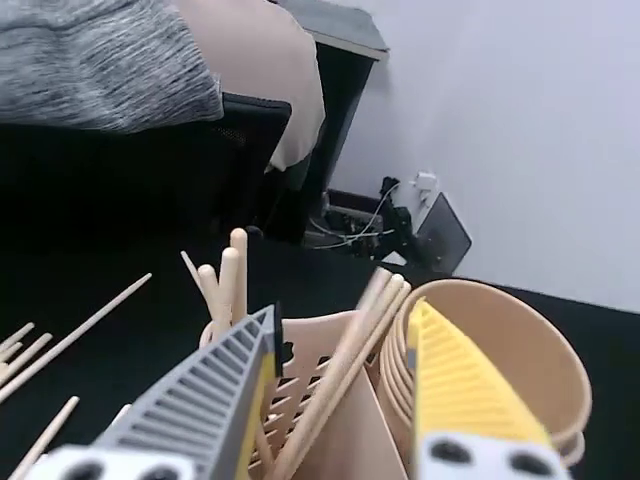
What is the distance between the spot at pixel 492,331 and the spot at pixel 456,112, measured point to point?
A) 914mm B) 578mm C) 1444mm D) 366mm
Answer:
C)
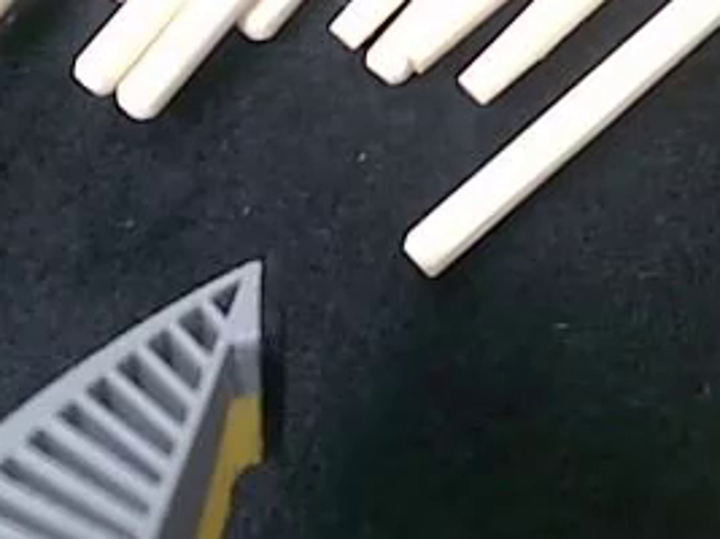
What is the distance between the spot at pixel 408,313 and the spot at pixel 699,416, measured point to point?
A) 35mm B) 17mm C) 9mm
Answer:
A)
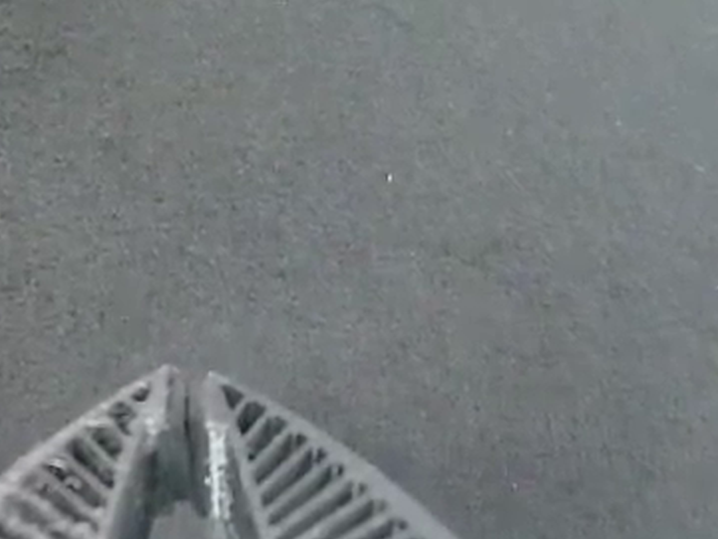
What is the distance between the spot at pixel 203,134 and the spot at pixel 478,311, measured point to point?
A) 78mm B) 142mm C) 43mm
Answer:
A)
